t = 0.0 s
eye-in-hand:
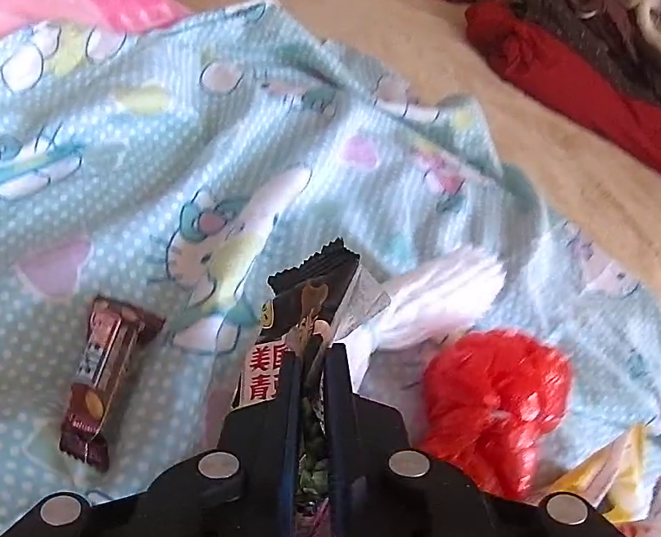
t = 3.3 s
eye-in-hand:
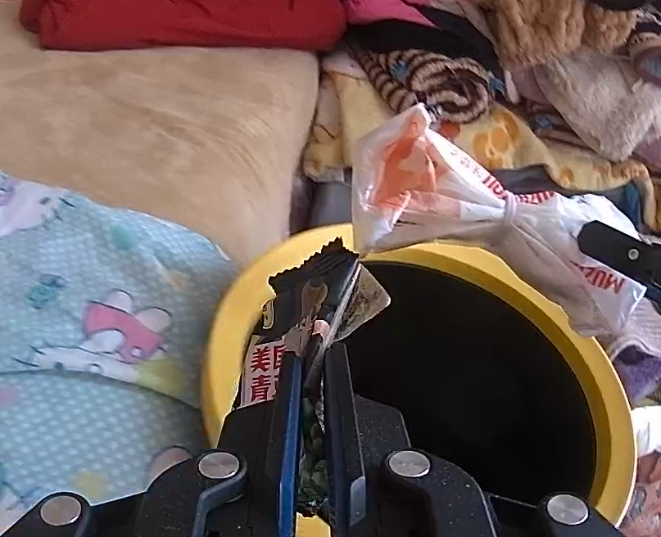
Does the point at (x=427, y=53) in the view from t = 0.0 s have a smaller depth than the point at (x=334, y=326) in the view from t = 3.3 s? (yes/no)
no
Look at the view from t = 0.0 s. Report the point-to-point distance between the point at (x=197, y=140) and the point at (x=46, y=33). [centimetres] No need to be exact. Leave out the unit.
13
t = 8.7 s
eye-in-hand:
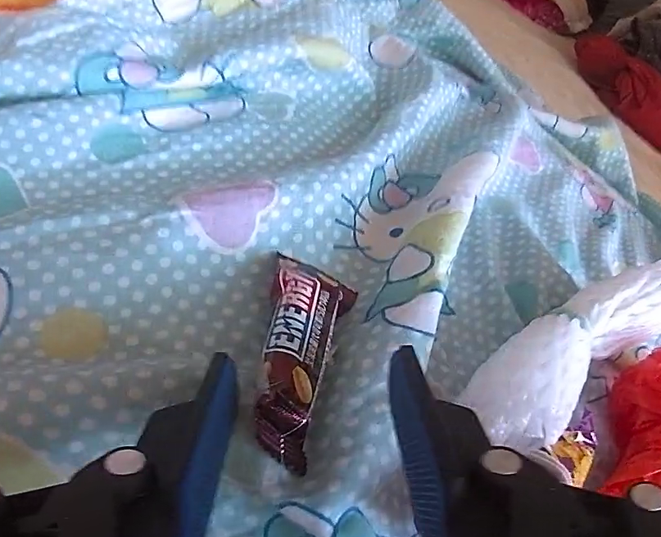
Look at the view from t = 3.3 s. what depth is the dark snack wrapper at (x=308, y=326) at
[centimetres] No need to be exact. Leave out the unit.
13
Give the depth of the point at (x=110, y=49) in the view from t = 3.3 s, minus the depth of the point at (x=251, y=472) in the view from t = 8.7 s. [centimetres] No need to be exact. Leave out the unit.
51
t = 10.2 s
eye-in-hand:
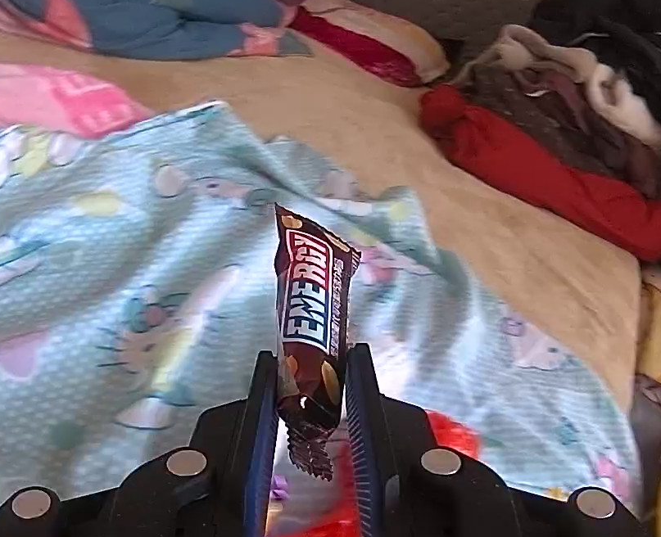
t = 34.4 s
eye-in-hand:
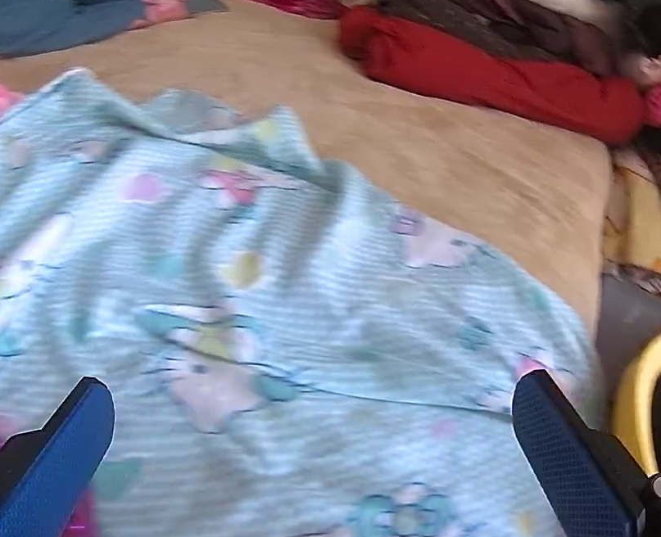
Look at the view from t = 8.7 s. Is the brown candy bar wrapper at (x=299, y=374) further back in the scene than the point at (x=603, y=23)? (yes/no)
no
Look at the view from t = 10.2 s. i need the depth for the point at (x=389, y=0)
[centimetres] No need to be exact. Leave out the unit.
139
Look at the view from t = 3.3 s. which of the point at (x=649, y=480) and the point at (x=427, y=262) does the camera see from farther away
point at (x=649, y=480)
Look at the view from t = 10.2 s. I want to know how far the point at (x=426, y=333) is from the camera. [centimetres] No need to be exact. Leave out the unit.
37
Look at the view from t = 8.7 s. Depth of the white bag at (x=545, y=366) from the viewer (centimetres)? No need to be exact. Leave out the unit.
15
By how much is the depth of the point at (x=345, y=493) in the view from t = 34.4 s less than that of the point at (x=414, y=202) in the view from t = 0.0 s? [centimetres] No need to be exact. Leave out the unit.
12
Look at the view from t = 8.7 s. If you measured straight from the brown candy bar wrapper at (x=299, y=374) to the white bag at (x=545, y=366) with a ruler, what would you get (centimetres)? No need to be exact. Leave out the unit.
8
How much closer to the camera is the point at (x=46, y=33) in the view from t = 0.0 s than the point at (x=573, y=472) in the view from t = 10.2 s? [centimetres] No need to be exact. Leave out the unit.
4
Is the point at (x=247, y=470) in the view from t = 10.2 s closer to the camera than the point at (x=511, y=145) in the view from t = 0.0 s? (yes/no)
yes
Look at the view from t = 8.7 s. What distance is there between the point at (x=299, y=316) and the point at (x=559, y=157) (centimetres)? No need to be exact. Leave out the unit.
27
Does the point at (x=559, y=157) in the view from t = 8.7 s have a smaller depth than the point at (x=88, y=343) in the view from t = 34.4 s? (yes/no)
no
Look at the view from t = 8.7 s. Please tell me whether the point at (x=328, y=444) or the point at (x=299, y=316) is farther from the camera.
point at (x=299, y=316)
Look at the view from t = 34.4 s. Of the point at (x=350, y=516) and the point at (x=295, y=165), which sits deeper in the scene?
point at (x=295, y=165)
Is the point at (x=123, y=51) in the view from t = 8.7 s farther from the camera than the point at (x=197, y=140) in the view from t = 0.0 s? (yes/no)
no
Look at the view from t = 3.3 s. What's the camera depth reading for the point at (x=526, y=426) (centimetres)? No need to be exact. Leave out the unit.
35
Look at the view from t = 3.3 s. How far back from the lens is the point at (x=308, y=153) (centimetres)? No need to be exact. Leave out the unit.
83
